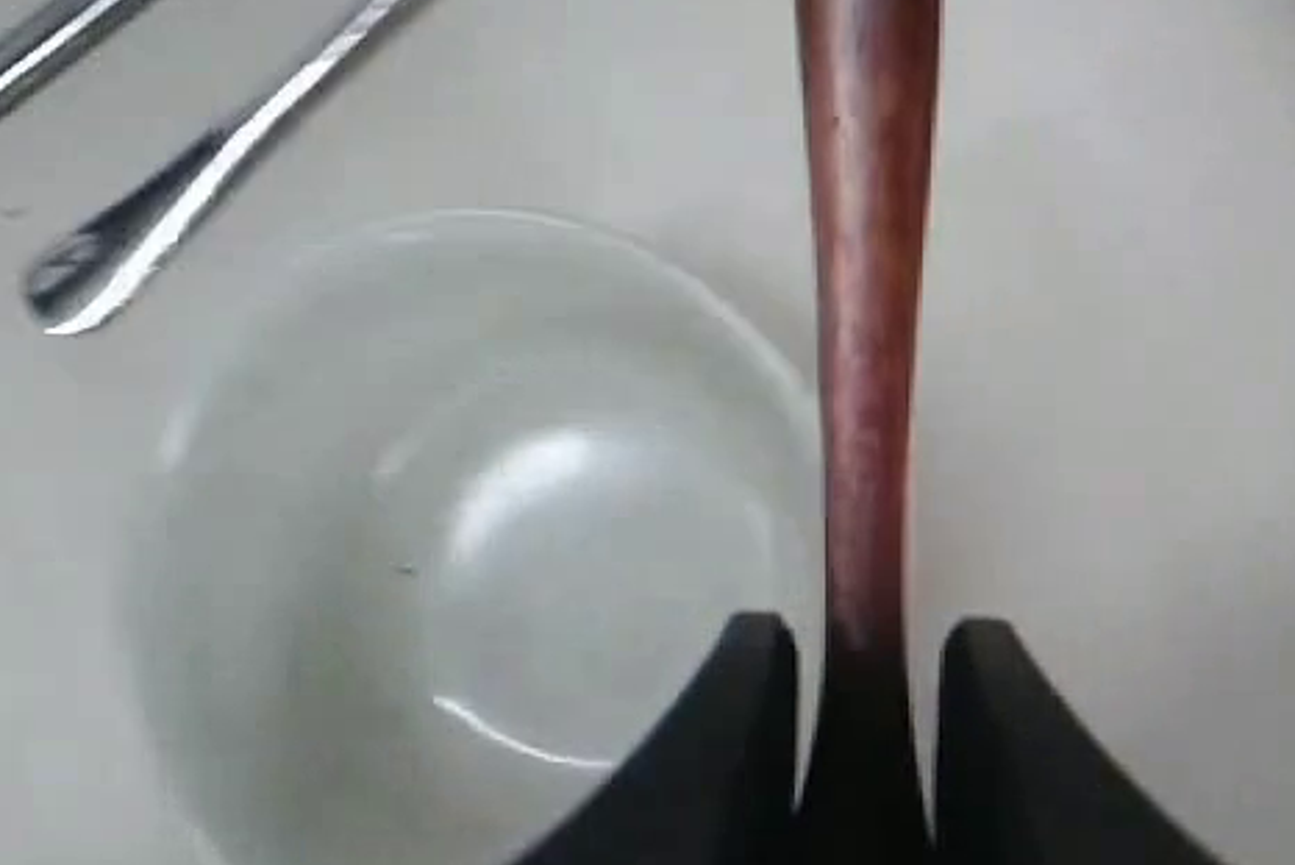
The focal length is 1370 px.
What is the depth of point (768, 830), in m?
0.09
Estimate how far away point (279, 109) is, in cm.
28.2
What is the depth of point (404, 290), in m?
0.24
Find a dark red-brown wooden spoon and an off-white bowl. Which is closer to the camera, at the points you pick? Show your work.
Dark red-brown wooden spoon: pixel (868, 179), depth ≈ 10.3 cm
Off-white bowl: pixel (459, 568), depth ≈ 27.2 cm
Compare the depths: 10.3 < 27.2
Closer to the camera: dark red-brown wooden spoon
